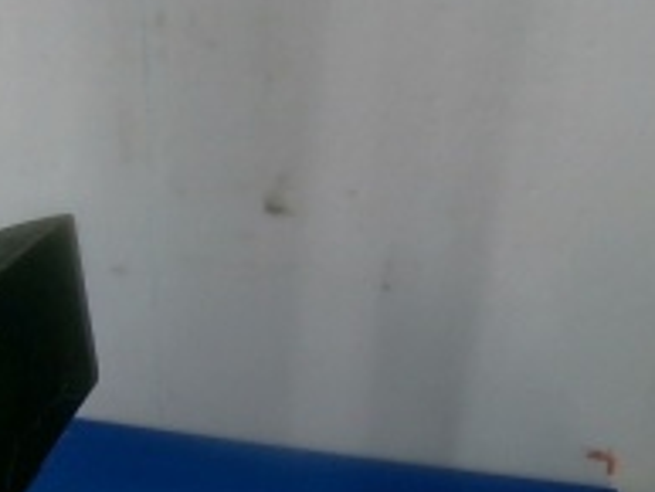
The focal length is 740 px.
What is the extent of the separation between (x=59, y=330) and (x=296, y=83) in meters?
0.142

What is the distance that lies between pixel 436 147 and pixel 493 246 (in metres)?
0.035

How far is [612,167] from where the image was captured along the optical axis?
0.687 feet

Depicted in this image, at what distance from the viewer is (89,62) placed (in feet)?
0.744

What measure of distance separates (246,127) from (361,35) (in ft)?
0.146

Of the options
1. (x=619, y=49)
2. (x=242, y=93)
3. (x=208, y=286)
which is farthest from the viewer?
(x=208, y=286)

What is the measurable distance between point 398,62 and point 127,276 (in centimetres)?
11.3

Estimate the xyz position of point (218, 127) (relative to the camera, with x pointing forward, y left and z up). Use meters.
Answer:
(0.226, 0.033, 0.036)

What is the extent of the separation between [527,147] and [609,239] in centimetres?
3.8

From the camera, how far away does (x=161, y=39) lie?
221mm

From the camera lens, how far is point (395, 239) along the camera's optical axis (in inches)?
8.96

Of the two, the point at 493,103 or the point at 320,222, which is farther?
the point at 320,222

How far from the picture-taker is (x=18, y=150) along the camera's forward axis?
9.46 inches

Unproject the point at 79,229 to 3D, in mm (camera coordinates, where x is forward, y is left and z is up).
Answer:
(245, 80, 6)

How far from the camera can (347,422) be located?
0.823ft

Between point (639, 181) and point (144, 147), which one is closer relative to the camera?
point (639, 181)

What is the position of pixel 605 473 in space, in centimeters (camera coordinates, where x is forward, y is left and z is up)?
(24.1, -9.3, -7.5)

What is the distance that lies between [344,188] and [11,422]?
0.154 m

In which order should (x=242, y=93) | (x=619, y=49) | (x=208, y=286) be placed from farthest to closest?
(x=208, y=286), (x=242, y=93), (x=619, y=49)

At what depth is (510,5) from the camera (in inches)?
7.89

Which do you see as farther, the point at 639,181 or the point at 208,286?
the point at 208,286

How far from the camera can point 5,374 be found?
8.0 cm

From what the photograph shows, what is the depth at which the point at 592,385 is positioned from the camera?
0.761 ft
